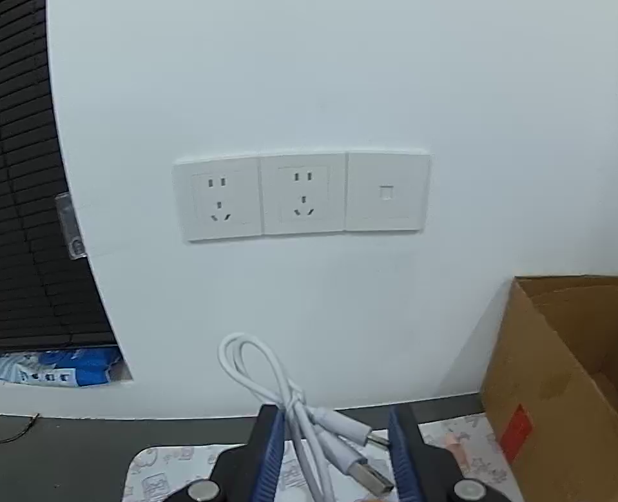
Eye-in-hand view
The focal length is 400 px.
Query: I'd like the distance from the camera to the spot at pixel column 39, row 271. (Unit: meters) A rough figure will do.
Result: 0.44m.
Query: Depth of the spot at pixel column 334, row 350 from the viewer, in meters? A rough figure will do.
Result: 0.49m.
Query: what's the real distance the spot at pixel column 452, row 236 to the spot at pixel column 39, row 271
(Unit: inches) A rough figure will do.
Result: 20in.
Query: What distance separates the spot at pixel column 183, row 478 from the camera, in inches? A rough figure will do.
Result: 17in.
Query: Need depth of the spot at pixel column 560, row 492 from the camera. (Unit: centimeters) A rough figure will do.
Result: 30cm.
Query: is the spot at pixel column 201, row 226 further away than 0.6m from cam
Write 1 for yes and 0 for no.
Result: 0
